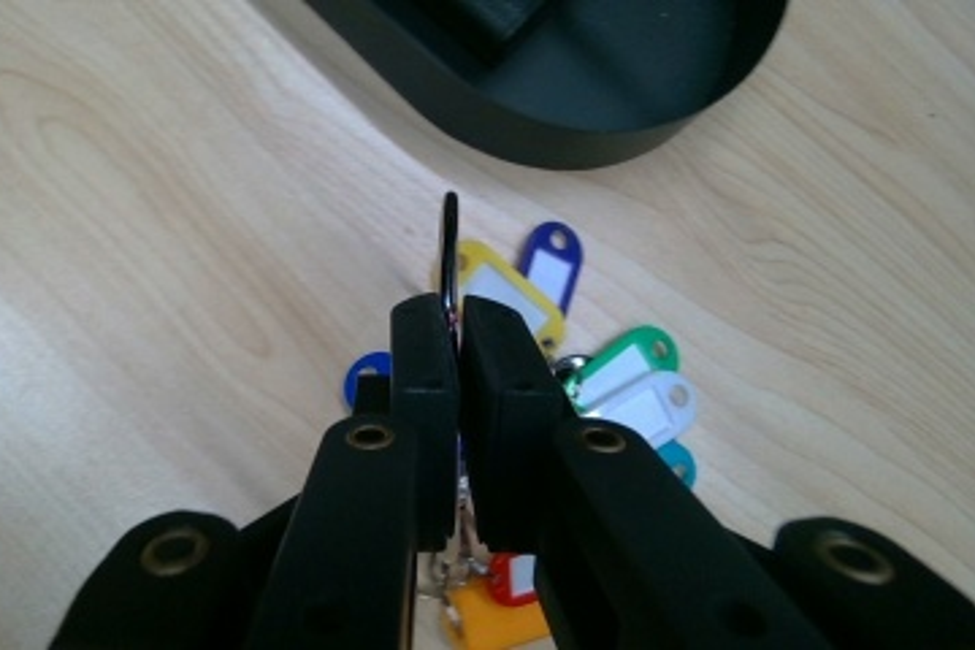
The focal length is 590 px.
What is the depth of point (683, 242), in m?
0.210
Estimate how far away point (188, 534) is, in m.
0.061
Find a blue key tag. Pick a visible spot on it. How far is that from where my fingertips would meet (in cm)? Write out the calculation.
Where the fingertips would meet: at (448, 370), depth ~ 11.2 cm
Blue key tag: at (548, 264), depth ~ 19.5 cm
Ahead = object depth - fingertip depth = 19.5 - 11.2 = 8.3 cm
Right of the fingertips ~ 4.0 cm
Down from the fingertips ~ -2.9 cm
Straight-line distance = sqrt(ahead**2 + right**2 + down**2) = sqrt(8.3**2 + 4.0**2 + (-2.9)**2) = 9.7 cm
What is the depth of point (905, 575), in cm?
5.5
